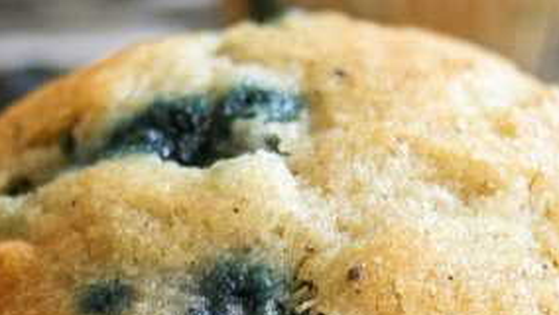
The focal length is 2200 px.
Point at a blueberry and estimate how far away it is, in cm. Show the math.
Pixel: (205, 126)
Endpoints: (83, 162), (306, 107)
Apparent size = √((306 − 83)² + (162 − 107)²) = 230 px
Real size ≈ 2.3 cm
Depth = focal length × real size / apparent size = 2200 × 2.3 / 230 = 22.0 cm
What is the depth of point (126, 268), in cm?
20.7
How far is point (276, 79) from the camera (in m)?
0.23
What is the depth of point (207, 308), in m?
0.20
